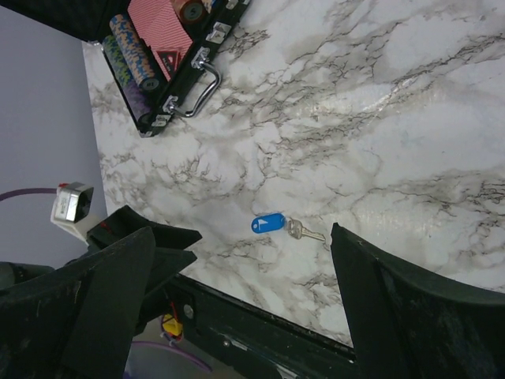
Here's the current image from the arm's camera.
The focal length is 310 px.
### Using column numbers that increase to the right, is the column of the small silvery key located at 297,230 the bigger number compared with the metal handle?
yes

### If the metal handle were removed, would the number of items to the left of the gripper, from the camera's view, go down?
yes

